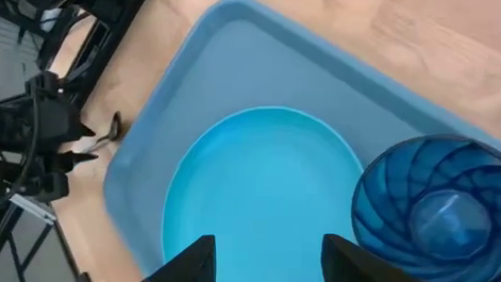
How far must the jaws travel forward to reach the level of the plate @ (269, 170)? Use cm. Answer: about 26.1 centimetres
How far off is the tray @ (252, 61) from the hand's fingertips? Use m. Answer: about 0.354 metres
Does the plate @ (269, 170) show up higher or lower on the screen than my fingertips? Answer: higher
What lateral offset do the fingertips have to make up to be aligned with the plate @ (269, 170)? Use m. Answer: right by 0.028 metres
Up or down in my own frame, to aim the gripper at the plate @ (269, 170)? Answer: down
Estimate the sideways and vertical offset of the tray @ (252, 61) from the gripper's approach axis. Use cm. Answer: right by 1.2 centimetres, then up by 5.5 centimetres
